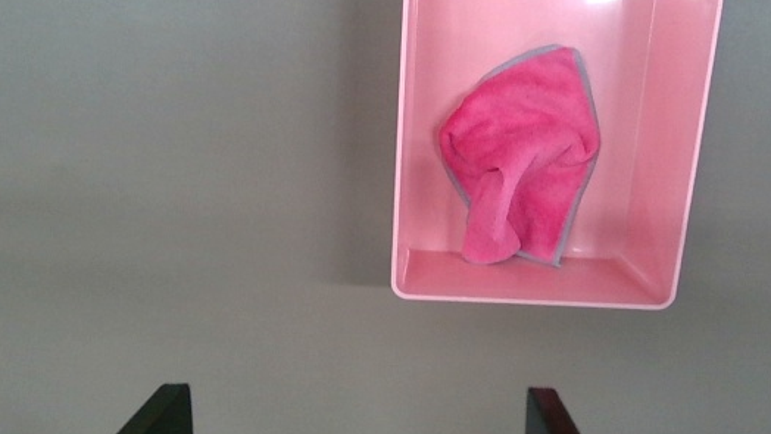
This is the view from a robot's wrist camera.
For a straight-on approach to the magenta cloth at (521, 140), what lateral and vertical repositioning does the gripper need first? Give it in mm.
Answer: 126 to the right, then 66 up
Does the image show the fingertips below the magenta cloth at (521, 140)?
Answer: yes
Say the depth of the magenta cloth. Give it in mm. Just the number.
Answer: 532
